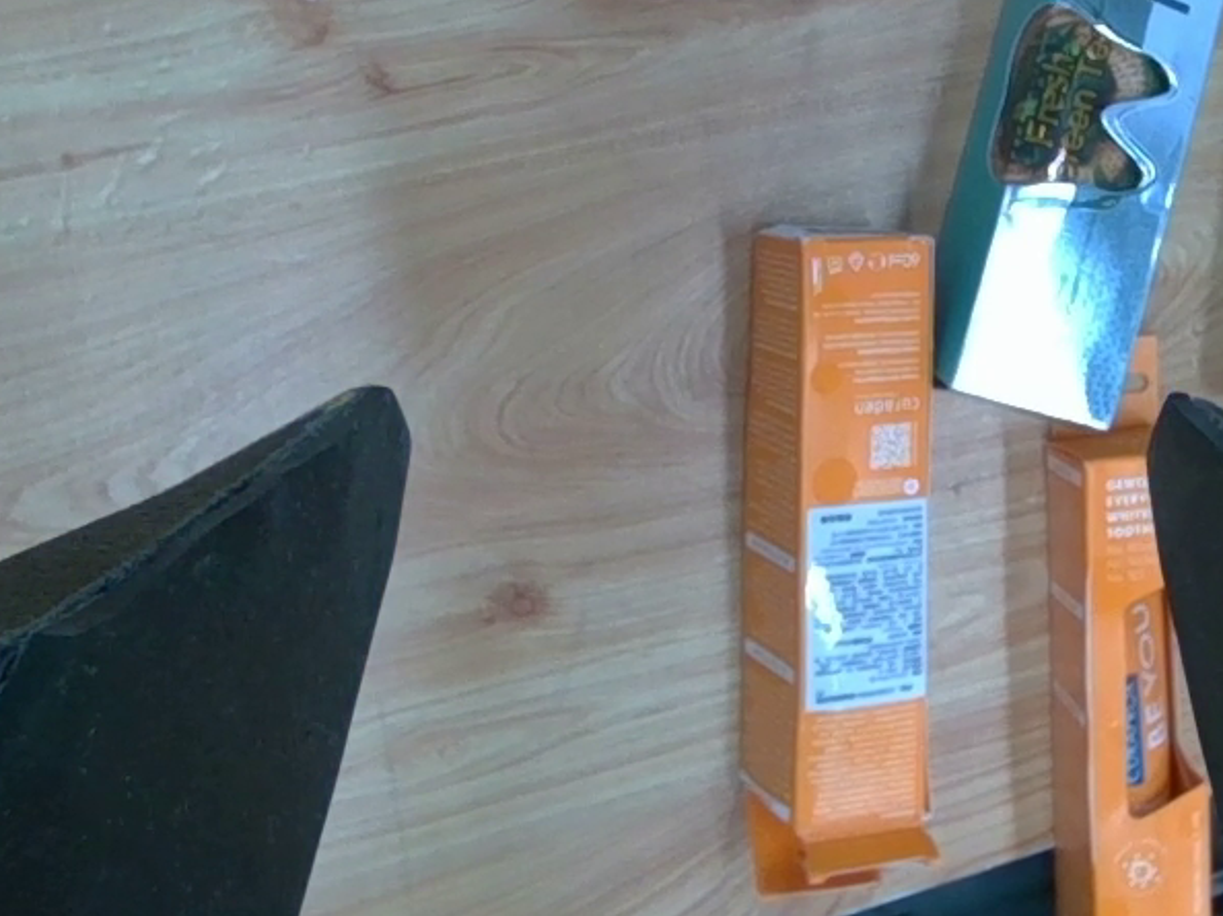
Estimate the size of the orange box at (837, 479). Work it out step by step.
True size ≈ 16.7 cm
Edge pixels: (836, 233), (839, 885)
Size in pixels = √((839 - 836)² + (885 - 233)²) = 652 px
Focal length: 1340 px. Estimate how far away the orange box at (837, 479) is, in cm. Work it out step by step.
Distance = focal length · true size / size in pixels = 1340 · 16.7 / 652 = 34.3 cm
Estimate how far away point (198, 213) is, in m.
0.331
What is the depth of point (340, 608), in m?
0.126
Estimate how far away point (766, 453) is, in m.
0.355
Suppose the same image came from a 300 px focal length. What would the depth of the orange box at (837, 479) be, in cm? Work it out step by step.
Distance = focal length · true size / size in pixels = 300 · 16.7 / 652 = 7.7 cm
